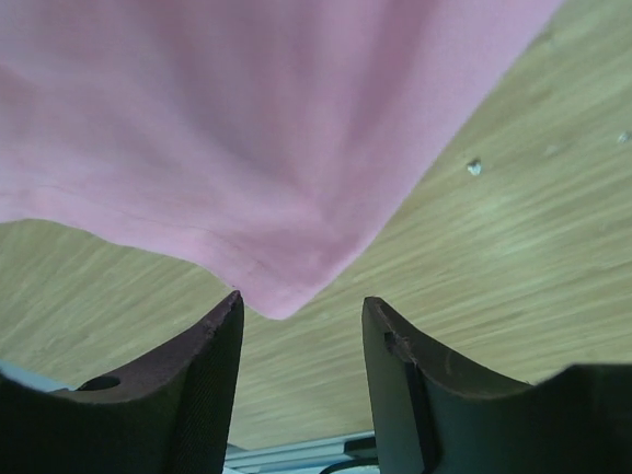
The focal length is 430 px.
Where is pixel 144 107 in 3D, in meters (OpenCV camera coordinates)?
(-0.059, -0.044, 0.148)

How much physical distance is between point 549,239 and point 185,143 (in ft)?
0.485

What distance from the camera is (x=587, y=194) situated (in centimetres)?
15.5

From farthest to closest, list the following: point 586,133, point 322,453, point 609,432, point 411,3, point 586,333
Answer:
point 322,453 > point 586,333 > point 586,133 > point 411,3 > point 609,432

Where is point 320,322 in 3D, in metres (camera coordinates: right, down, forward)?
(0.002, 0.049, 0.245)

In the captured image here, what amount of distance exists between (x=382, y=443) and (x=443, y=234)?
97 millimetres

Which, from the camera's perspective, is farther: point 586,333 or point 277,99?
point 586,333

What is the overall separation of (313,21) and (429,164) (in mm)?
63

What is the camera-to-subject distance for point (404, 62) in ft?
0.413

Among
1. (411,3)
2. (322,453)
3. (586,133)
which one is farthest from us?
(322,453)

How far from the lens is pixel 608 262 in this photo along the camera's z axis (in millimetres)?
181

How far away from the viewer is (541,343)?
0.236 m

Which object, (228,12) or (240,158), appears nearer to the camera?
(228,12)

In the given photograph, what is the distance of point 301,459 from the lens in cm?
47.6

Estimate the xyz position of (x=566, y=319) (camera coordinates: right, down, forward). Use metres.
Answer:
(0.128, 0.042, 0.216)

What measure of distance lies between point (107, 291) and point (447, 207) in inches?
7.56

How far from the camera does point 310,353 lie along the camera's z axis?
277 mm

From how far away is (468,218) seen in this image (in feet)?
0.558

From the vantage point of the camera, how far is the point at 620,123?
0.133 meters

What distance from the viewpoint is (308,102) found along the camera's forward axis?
139 millimetres

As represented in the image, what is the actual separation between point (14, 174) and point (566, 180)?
217 millimetres

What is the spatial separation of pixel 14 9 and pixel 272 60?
0.077m
